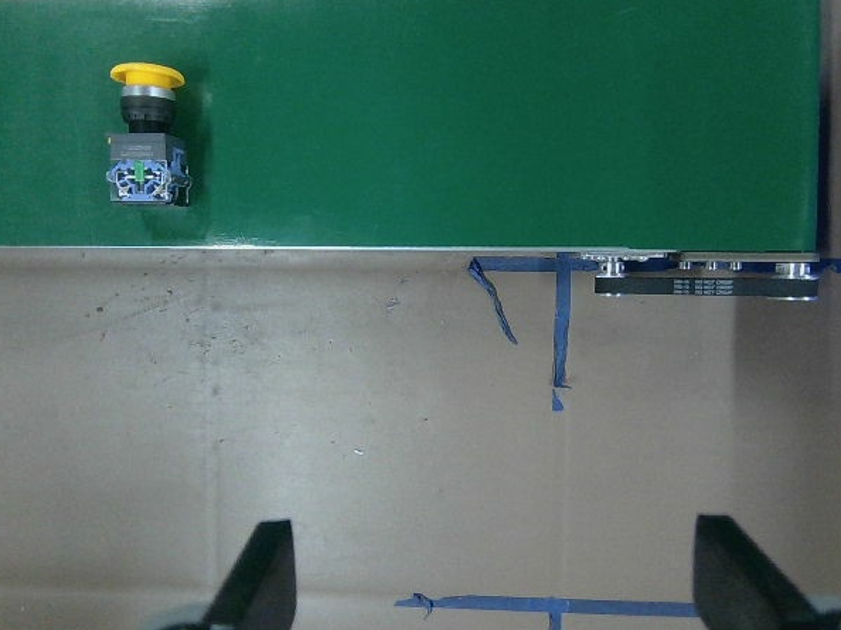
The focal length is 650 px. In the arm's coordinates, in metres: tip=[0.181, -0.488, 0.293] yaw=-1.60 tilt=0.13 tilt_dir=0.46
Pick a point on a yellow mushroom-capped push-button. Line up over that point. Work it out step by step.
Yellow mushroom-capped push-button: pixel (129, 72)
Spot straight below the gripper: (488, 388)
Error right in the picture ≈ -0.201 m
Error up in the picture ≈ 0.194 m
Picture right, in the arm's axes = (cos(yaw), sin(yaw)) = (cos(-1.60), sin(-1.60)) = (-0.029, -1.000)
Picture up, in the arm's axes = (-sin(yaw), cos(yaw)) = (1.000, -0.029)
Move = error right × picture right + error up × picture up = -0.201 × (-0.029, -1.000) + 0.194 × (1.000, -0.029) = (0.200, 0.195) m
Target = tip + move = (0.181, -0.488) + (0.200, 0.195) = (0.381, -0.293) m
Length of the move = √(0.200² + 0.195²) = 0.279 m
Lined up to begin with (within 0.02 m)? 0.279 ≥ 0.02, so no
